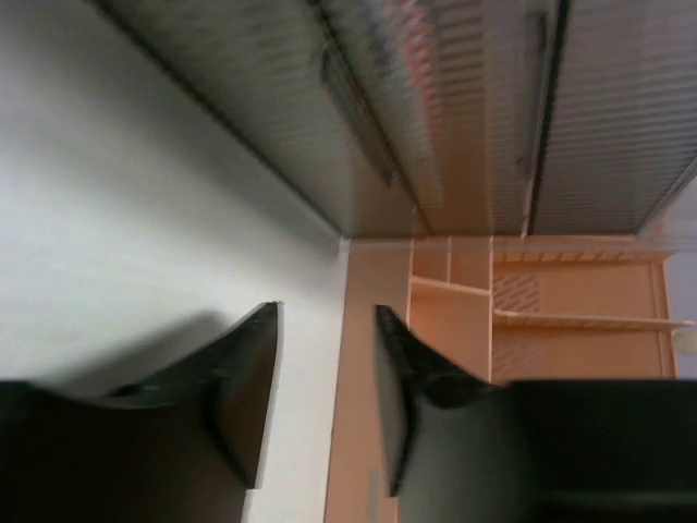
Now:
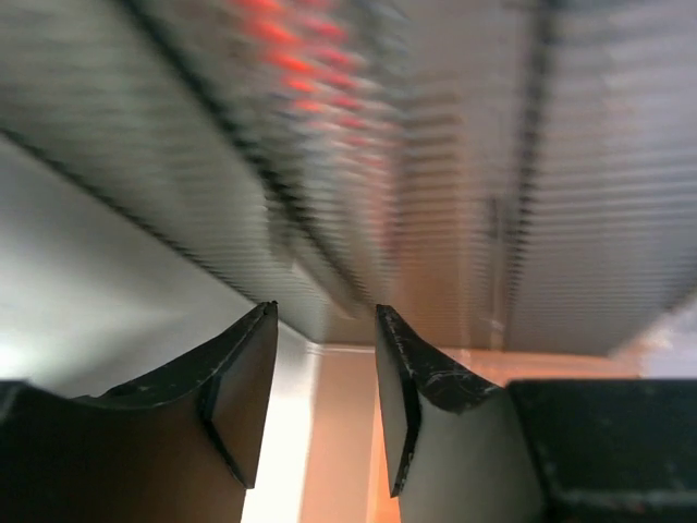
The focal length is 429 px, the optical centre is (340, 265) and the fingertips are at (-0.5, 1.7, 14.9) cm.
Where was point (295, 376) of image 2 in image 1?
[328, 278]
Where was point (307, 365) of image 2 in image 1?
[340, 264]
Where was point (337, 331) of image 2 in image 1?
[370, 220]
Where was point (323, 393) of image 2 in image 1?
[354, 296]
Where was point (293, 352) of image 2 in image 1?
[326, 250]
